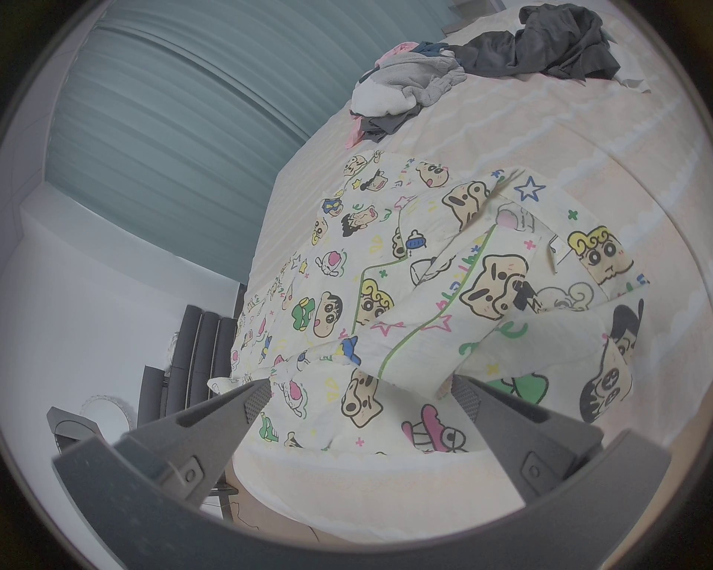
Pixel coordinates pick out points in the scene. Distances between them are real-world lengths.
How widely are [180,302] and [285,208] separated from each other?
1.651 meters

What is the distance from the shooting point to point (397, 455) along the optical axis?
10.9cm

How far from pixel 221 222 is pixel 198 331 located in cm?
101.6

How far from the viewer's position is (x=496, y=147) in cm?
16.1

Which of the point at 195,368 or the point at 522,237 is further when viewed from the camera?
the point at 195,368

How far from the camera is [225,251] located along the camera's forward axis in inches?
66.17

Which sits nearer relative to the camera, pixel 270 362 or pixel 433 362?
pixel 433 362

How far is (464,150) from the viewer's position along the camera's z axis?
18.9 centimetres

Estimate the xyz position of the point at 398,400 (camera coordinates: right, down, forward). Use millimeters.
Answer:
(30, 83, 125)

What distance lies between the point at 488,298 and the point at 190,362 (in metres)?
1.959

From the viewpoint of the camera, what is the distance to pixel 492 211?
141 millimetres

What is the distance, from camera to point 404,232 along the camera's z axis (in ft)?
0.582

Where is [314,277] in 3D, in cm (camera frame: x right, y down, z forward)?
(-6.0, -1.1, 27.0)

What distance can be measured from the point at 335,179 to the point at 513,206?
1.188ft

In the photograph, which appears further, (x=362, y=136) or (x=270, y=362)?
(x=362, y=136)

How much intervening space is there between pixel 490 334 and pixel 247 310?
0.490 meters

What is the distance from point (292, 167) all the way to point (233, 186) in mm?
805

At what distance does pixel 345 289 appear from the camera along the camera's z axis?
0.713ft

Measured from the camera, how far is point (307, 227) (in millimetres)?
387

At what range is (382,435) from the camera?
0.392 feet

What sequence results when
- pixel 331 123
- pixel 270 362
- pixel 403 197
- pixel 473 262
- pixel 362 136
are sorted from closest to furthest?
pixel 473 262 < pixel 403 197 < pixel 270 362 < pixel 362 136 < pixel 331 123

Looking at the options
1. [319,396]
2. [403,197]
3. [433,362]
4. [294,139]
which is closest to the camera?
[433,362]

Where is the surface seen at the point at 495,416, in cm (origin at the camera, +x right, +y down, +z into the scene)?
(5.1, 4.9, 5.3)
